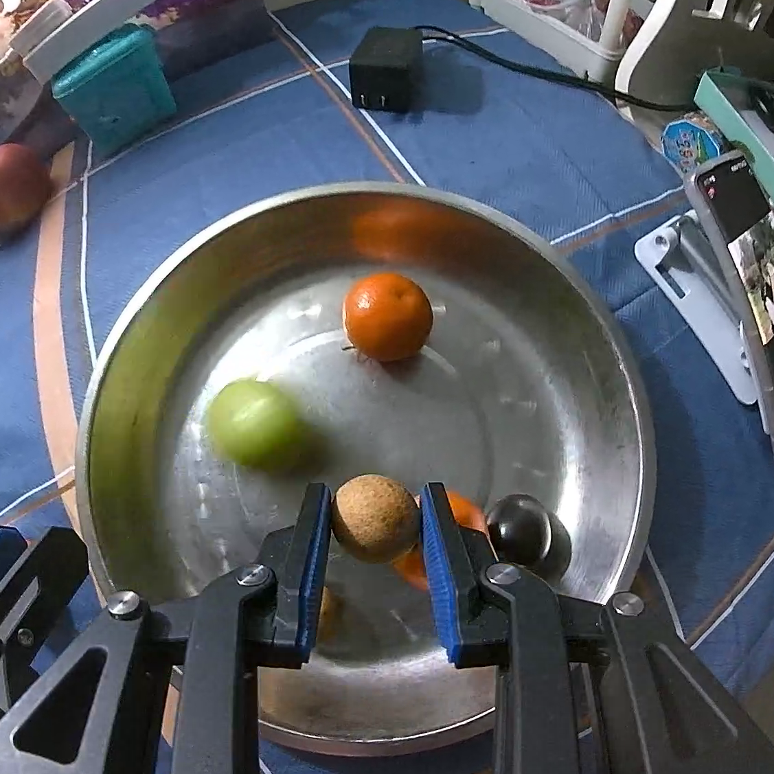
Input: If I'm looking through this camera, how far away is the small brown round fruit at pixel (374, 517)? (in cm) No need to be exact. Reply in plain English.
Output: The camera is separated from the small brown round fruit at pixel (374, 517) by 11 centimeters.
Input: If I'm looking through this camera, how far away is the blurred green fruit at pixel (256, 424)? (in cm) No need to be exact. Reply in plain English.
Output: The camera is separated from the blurred green fruit at pixel (256, 424) by 15 centimeters.
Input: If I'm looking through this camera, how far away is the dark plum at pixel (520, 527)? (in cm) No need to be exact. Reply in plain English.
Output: The camera is separated from the dark plum at pixel (520, 527) by 14 centimeters.
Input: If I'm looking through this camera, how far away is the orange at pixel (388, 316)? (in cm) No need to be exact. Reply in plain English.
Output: The camera is separated from the orange at pixel (388, 316) by 16 centimeters.
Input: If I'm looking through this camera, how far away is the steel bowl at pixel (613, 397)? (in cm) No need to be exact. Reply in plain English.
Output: The camera is separated from the steel bowl at pixel (613, 397) by 15 centimeters.
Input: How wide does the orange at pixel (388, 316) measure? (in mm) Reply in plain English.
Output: To fit around the orange at pixel (388, 316), the fingers should spread 36 millimeters.
